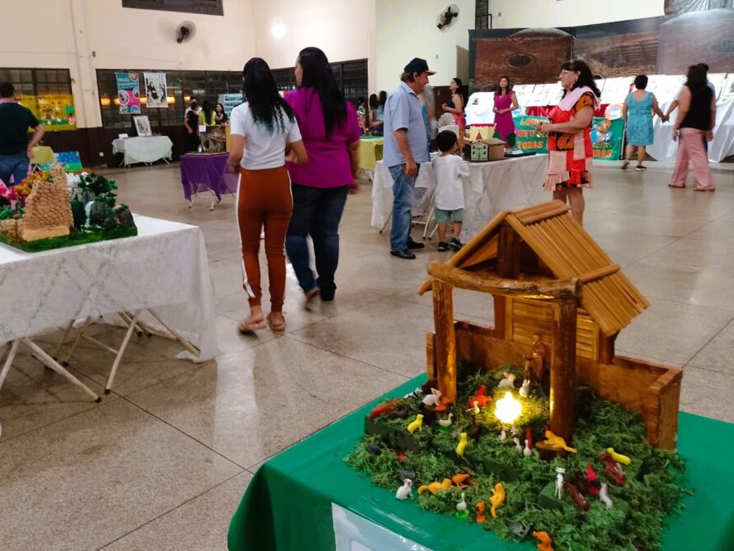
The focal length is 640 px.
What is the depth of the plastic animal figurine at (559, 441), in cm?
111.8
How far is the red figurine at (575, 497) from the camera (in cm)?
100.0
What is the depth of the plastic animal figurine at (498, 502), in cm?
105.4
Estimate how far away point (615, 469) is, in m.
1.044
